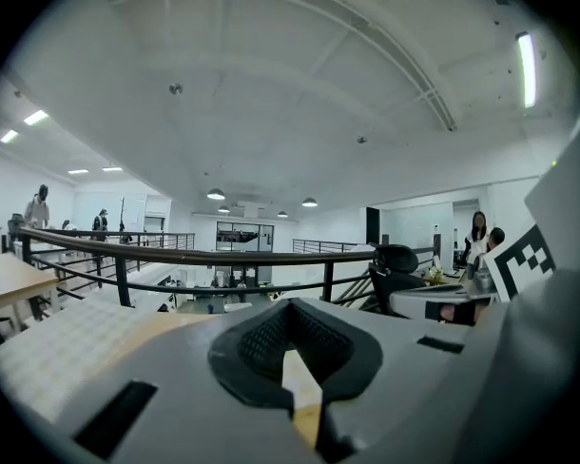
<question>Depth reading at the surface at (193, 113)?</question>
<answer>2.05 m</answer>
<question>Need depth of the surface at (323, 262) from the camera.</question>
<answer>1.04 m</answer>
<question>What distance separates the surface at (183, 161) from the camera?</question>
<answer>3.23 m</answer>
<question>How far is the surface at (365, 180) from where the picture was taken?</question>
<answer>3.91 m</answer>
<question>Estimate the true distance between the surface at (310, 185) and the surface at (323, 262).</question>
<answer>5.01 m</answer>
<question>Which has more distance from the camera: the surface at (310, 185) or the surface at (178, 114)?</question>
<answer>the surface at (310, 185)</answer>
